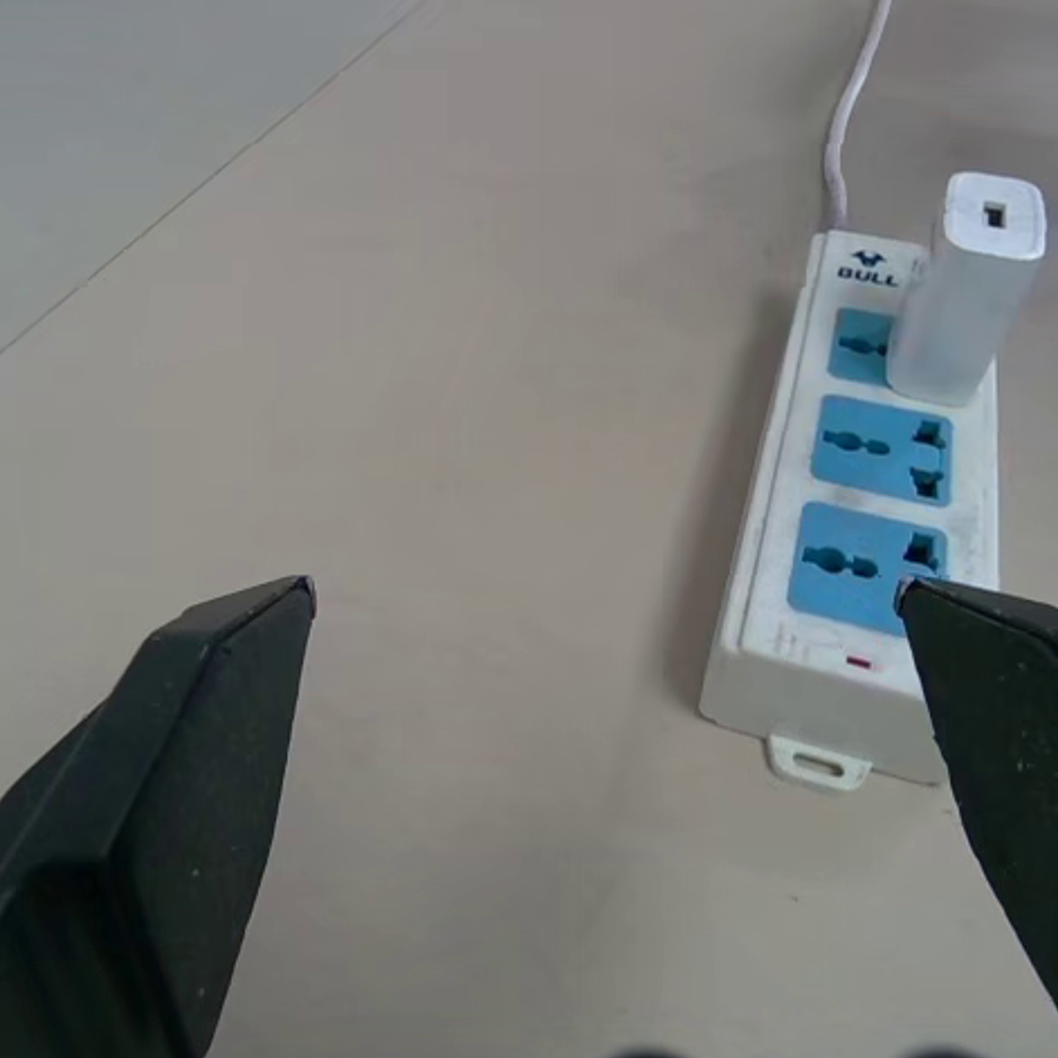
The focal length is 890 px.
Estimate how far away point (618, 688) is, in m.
0.218
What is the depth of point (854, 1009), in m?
0.171
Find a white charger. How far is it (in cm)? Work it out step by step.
Position in the image: (969, 290)
Opposite edges: (925, 401), (1011, 179)
Apparent size = √((1011 - 925)² + (401 - 179)²) = 238 px
Actual size ≈ 5.7 cm
Depth = focal length × actual size / apparent size = 890 × 5.7 / 238 = 21.3 cm
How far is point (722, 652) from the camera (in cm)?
19.6
